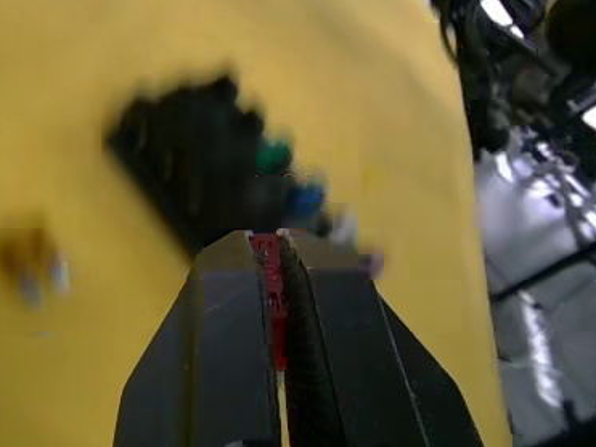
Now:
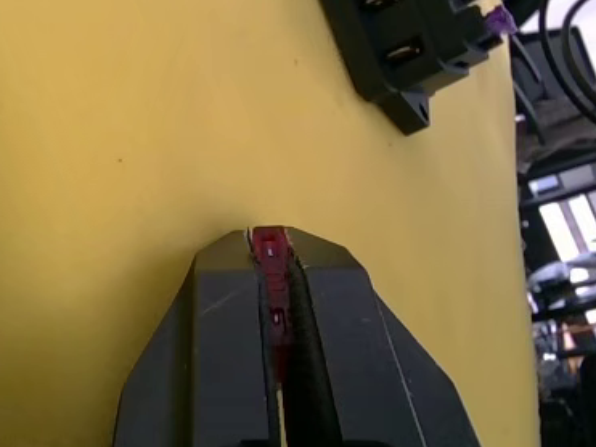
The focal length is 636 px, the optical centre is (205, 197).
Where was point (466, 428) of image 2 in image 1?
on the gripper
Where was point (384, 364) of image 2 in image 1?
on the gripper
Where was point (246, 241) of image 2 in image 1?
on the gripper
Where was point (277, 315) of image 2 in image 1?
on the gripper
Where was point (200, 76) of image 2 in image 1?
out of view
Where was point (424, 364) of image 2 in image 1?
on the gripper
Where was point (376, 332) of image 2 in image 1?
on the gripper
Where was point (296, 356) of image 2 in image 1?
on the gripper
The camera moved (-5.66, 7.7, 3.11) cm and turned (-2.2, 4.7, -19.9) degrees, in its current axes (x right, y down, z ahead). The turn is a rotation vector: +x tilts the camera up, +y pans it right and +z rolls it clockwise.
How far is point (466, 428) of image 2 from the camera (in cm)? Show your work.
Same point in image 1: it moves with the camera, so can't triangulate
Estimated depth ≈ 6.2 cm
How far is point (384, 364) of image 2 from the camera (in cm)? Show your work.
Same point in image 1: it moves with the camera, so can't triangulate
Estimated depth ≈ 6.5 cm
